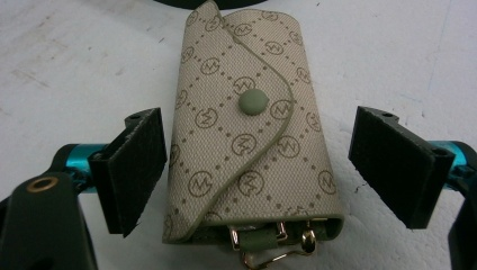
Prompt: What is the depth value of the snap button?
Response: The snap button sits about 8.4 cm away.

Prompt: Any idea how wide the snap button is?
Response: About 1.0 cm, judging by the image.

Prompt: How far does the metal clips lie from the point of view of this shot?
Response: 8.5 cm.

